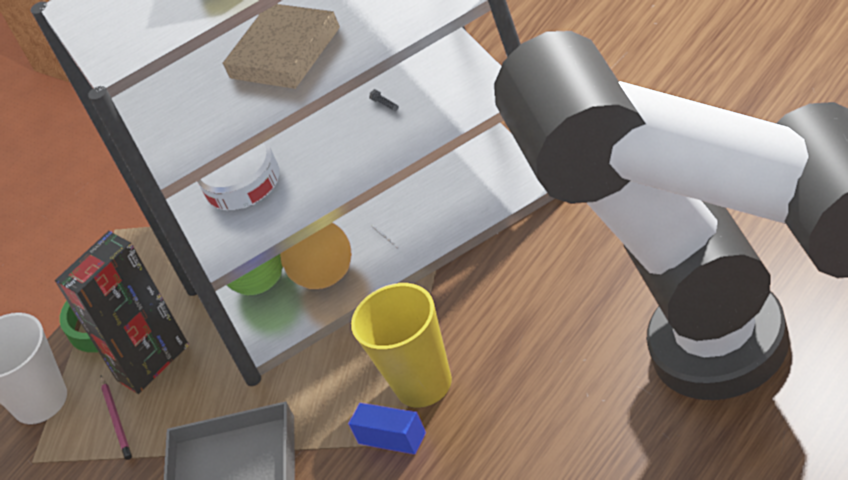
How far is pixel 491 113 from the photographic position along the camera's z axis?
2.114 meters

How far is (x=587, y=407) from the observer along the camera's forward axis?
200.4 cm

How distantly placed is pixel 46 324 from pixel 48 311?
3.2 centimetres

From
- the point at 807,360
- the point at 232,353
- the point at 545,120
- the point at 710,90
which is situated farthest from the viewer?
the point at 710,90

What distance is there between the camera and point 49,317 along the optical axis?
3694mm

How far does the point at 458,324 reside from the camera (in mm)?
2133

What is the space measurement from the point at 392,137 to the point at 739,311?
0.443 m

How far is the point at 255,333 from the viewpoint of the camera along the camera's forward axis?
2.189 m

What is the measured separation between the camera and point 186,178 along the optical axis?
1973 mm

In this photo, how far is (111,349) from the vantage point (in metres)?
2.144

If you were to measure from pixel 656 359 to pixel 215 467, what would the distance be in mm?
472

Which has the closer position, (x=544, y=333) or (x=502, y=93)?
(x=502, y=93)

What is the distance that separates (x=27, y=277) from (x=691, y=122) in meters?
2.299

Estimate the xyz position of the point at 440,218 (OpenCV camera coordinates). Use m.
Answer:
(0.018, -0.024, 2.230)

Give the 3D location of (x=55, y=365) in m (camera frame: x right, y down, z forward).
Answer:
(-0.402, 0.137, 2.198)

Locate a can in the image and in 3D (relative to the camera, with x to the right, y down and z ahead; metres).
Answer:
(242, 180), at (-0.189, -0.062, 2.101)

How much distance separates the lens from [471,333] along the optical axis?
6.951ft

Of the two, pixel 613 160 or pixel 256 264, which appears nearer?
pixel 613 160
